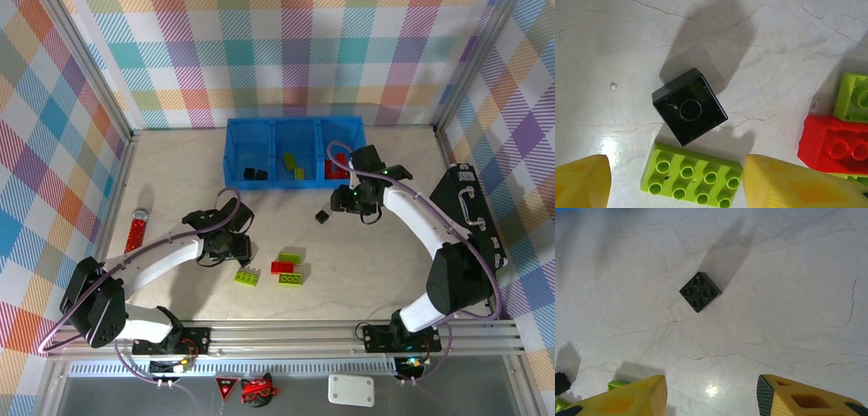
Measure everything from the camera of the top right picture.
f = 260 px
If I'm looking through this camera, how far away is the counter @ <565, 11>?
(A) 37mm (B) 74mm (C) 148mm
C
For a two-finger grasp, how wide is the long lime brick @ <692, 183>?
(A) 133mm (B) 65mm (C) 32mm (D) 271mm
C
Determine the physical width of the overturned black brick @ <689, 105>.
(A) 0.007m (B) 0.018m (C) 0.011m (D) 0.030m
D
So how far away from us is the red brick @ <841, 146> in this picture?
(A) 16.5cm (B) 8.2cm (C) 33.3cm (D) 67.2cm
A
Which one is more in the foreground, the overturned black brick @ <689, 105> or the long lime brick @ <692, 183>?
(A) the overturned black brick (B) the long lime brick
A
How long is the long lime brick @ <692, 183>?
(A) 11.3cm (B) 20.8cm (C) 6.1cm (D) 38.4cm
C
